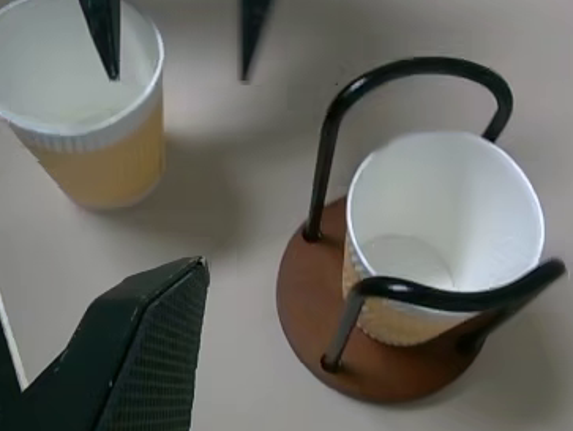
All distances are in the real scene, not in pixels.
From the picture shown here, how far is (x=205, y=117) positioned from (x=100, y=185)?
79 millimetres

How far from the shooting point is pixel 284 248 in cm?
31.3

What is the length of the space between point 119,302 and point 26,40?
0.223 m

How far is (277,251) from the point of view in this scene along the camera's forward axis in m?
0.313

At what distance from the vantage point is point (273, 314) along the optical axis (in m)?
0.300

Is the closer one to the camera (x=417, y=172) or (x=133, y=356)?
(x=133, y=356)

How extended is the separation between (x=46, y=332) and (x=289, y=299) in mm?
111

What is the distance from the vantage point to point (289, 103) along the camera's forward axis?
1.141 ft

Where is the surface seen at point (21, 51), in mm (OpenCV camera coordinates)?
(-110, -68, 267)

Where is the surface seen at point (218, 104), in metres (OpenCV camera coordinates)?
(-0.037, -0.060, 0.345)

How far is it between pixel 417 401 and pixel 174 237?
0.140 m

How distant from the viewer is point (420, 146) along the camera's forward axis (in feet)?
0.783

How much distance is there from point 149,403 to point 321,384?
22.2 cm

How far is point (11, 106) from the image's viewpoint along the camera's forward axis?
0.264 m

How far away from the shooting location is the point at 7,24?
25.5cm

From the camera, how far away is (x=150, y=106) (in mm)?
253

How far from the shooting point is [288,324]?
11.57 inches

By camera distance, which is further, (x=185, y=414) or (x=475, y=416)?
(x=475, y=416)

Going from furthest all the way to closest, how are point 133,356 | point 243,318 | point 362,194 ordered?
point 243,318 > point 362,194 > point 133,356

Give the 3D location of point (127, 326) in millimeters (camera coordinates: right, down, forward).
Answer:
(-19, 13, 75)

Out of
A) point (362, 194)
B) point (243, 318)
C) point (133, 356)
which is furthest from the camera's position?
point (243, 318)

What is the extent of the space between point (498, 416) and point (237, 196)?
0.166 metres

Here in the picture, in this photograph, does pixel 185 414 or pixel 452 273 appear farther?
pixel 452 273
